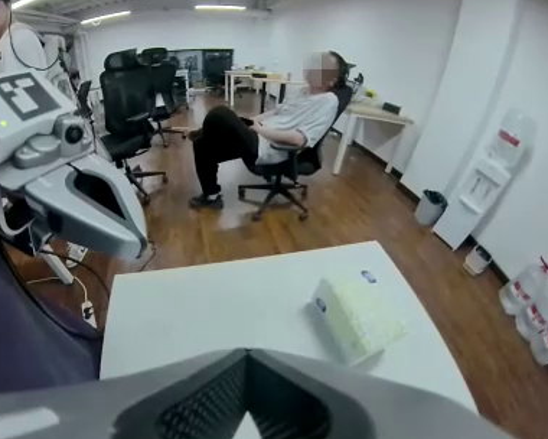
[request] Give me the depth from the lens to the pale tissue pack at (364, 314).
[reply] About 28.5cm
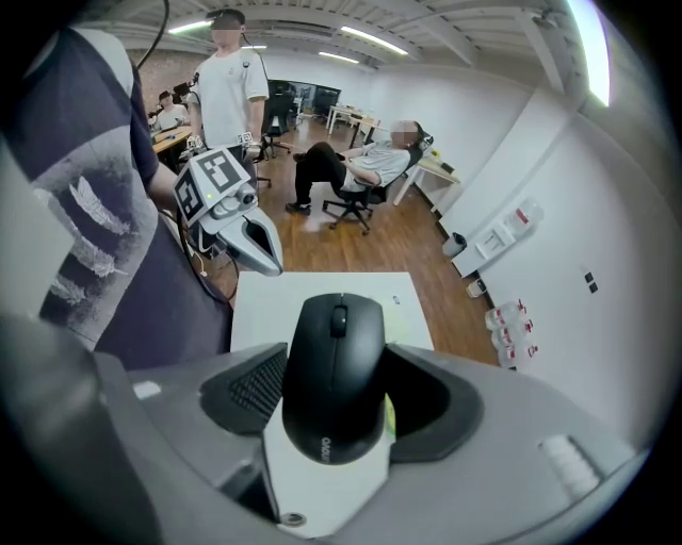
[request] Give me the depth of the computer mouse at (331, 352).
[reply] About 9.5cm
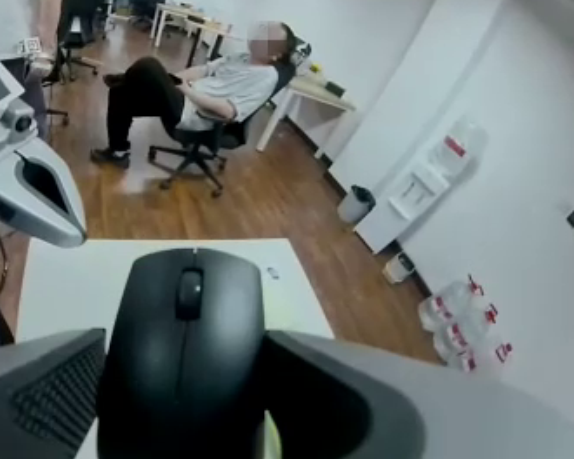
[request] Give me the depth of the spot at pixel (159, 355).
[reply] About 8.9cm
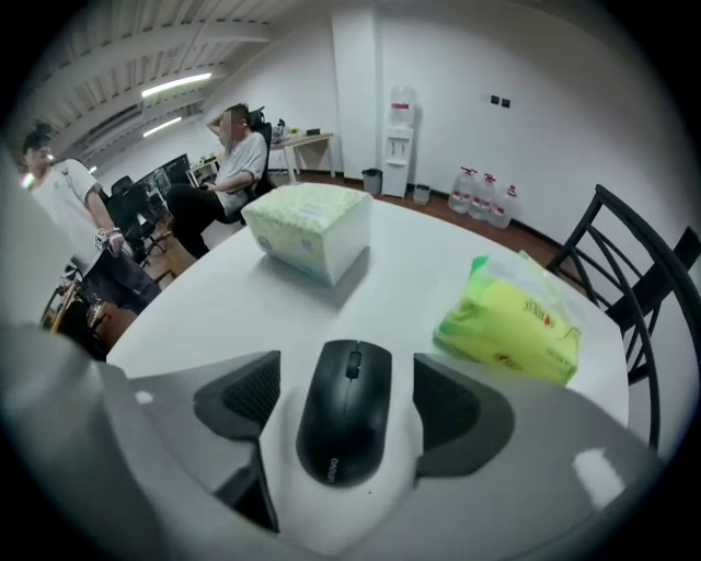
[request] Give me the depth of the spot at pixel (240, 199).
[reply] About 108.6cm
